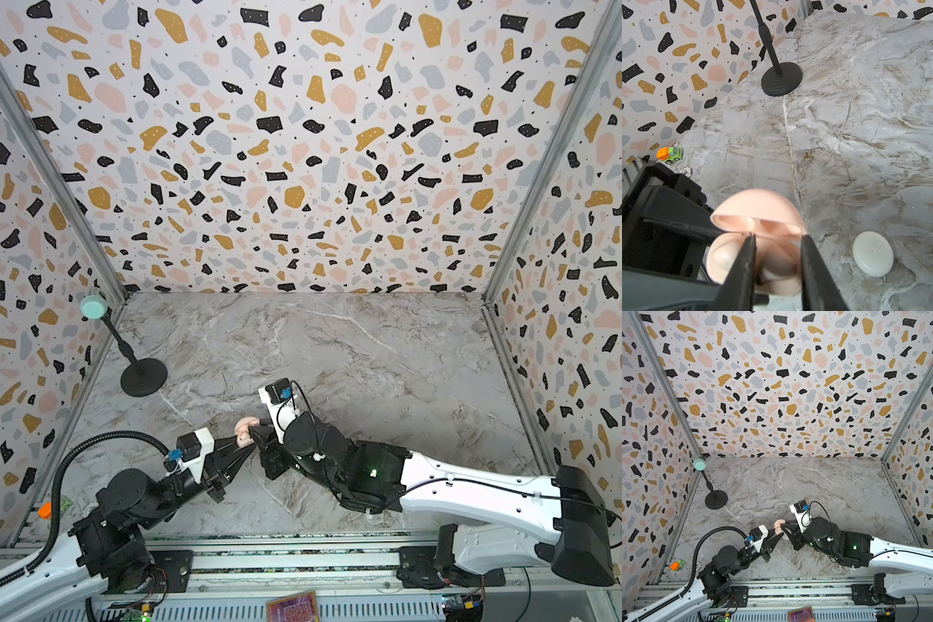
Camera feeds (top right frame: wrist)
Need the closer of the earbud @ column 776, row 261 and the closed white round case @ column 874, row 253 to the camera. the earbud
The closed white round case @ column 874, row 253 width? 5.0cm
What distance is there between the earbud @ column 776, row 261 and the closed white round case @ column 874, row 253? 24.0cm
